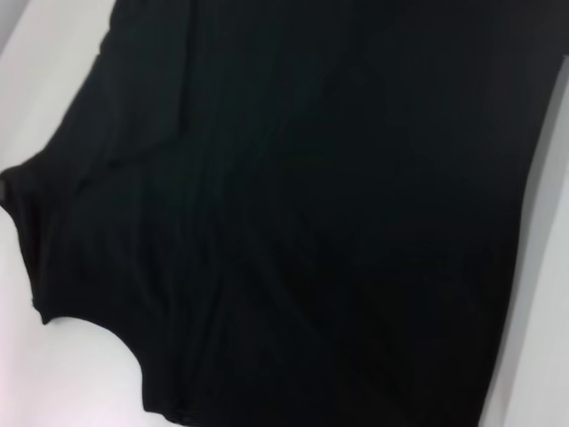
The scene depth at the surface at (385, 300) is 0.257 metres.
Straight-line distance, the surface at (262, 217) to the surface at (230, 396): 0.103 metres.
Seen from the camera, the surface at (45, 238) lies at a depth of 0.489 metres.
